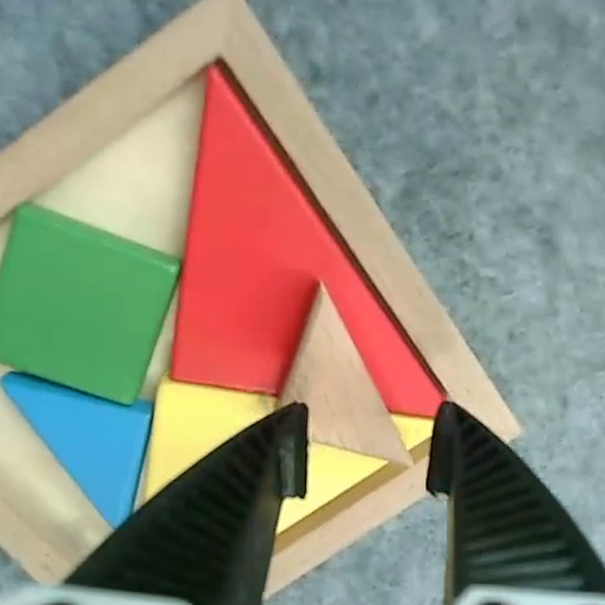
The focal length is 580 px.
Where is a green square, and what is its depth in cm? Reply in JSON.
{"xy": [82, 295], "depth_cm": 12.5}
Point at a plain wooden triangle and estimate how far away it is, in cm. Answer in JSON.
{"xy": [327, 379], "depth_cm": 12.8}
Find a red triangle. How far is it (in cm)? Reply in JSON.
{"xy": [261, 247], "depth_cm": 12.7}
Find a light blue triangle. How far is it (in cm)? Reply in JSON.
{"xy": [96, 438], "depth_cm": 13.4}
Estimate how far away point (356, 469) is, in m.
0.143
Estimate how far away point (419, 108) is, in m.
0.131
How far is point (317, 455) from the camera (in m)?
0.141
